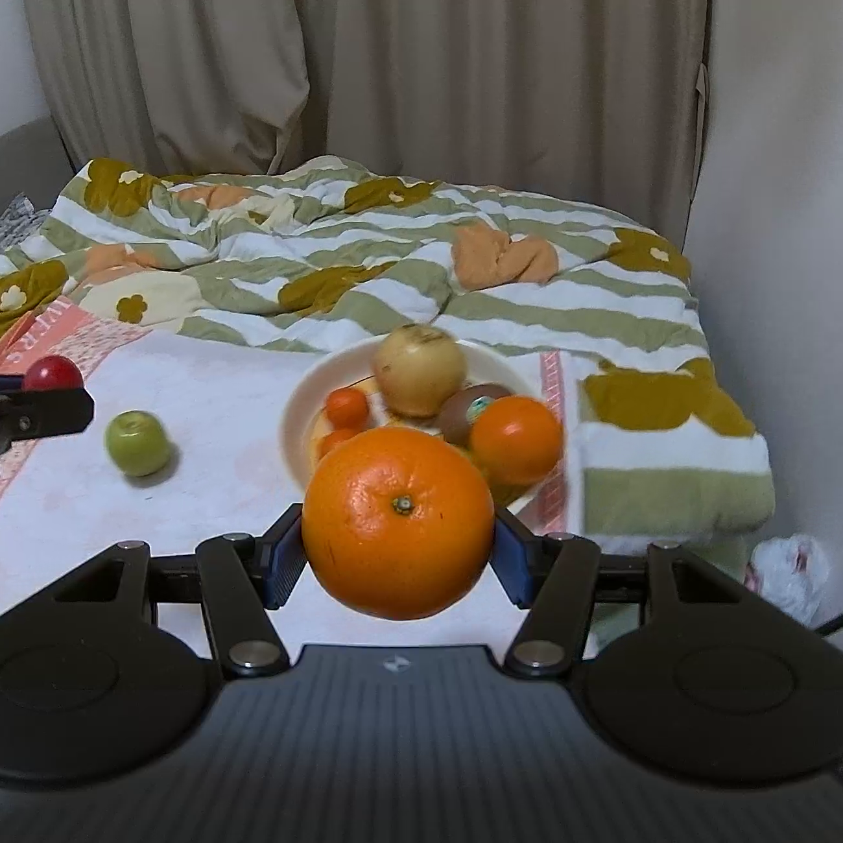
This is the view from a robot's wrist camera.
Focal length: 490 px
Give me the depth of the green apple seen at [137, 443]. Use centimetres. 32.0 cm
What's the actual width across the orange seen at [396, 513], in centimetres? 4.9 cm
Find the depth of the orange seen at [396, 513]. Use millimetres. 111 mm
